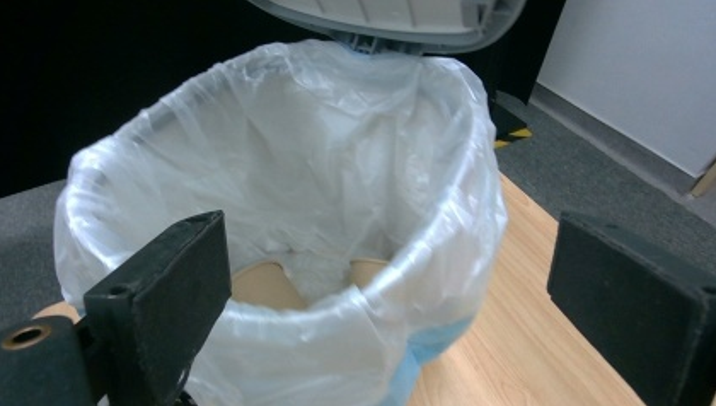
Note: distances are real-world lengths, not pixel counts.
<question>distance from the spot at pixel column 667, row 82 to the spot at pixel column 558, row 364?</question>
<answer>130.3 cm</answer>
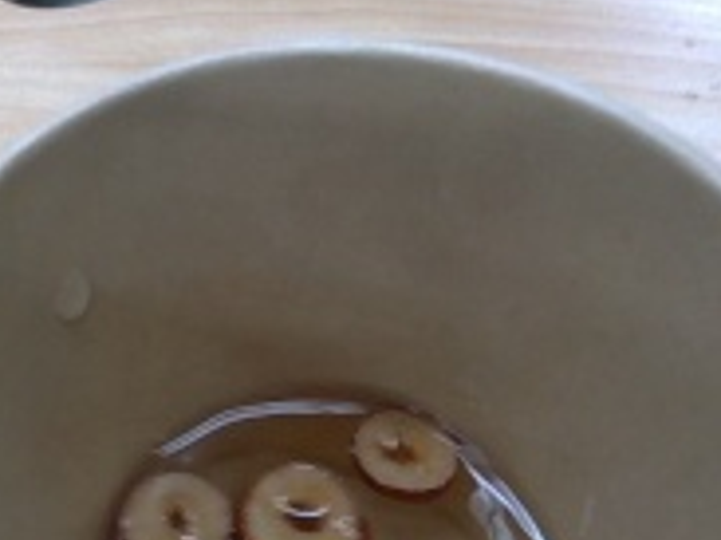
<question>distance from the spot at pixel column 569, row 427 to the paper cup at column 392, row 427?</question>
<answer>3.0 cm</answer>
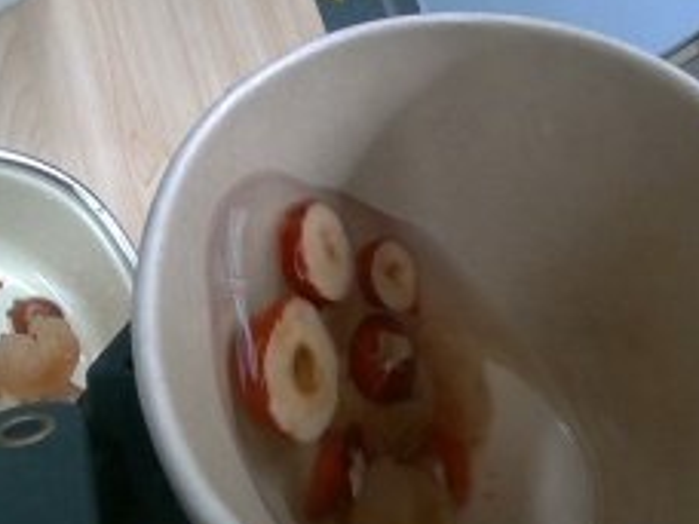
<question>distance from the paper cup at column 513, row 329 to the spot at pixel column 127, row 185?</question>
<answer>27.8 cm</answer>
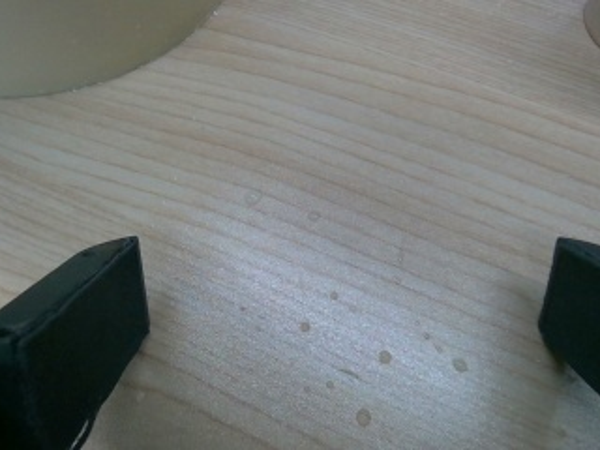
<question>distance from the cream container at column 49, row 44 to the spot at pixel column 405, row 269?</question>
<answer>12.0 cm</answer>
